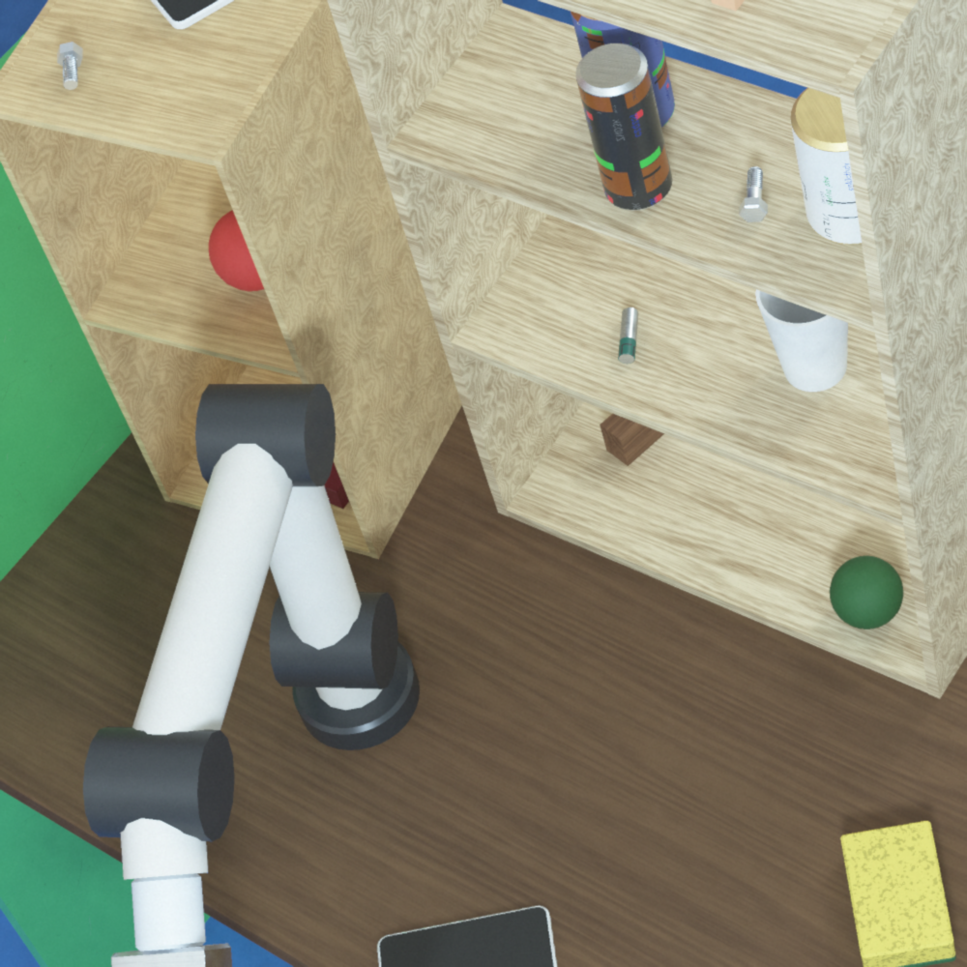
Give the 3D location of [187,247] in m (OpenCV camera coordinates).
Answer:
(-0.264, -0.211, 2.637)

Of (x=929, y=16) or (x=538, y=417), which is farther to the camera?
(x=538, y=417)

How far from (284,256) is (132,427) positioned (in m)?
0.365

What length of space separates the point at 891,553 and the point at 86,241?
75.9 cm

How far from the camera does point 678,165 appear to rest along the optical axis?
2268 millimetres

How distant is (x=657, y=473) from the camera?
272.1 centimetres

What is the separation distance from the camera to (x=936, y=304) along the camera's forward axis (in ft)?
7.218

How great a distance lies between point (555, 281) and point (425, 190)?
0.188 meters

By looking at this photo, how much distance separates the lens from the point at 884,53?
1.959 meters

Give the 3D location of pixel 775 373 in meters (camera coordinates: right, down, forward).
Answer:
(0.241, -0.091, 2.446)

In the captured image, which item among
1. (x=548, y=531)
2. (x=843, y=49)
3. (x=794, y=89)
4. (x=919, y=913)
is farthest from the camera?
(x=794, y=89)

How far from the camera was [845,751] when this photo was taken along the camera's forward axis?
2521 millimetres

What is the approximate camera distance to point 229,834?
8.515ft

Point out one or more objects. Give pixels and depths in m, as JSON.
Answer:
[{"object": "battery", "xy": [628, 336], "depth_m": 2.482}, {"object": "bolt", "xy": [753, 198], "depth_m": 2.208}]

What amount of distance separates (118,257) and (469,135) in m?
0.447

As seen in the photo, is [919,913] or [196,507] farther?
[196,507]

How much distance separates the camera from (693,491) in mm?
2701

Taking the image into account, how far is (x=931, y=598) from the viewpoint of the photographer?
242.4cm
